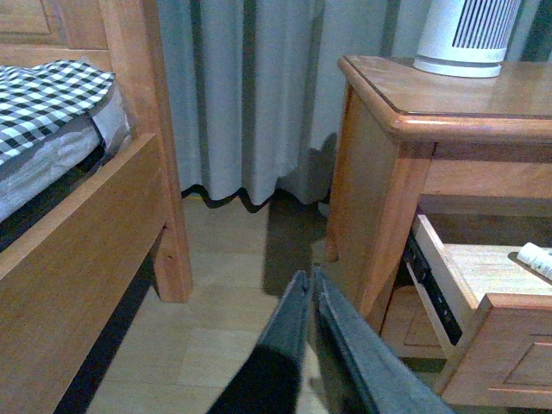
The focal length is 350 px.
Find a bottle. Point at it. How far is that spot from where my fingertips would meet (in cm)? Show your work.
Where the fingertips would meet: pixel (305, 284), depth ≈ 10.2 cm
Bottle: pixel (536, 260), depth ≈ 37.2 cm
Forward = object depth - fingertip depth = 37.2 - 10.2 = 27.0 cm
Right of the fingertips ≈ 27.6 cm
Down from the fingertips ≈ 3.1 cm
Straight-line distance = sqrt(forward^2 + right^2 + down^2) = sqrt(27.0^2 + 27.6^2 + 3.1^2) = 38.7 cm
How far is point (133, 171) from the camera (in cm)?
45.7
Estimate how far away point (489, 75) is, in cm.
51.9
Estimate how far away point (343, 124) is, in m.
0.65
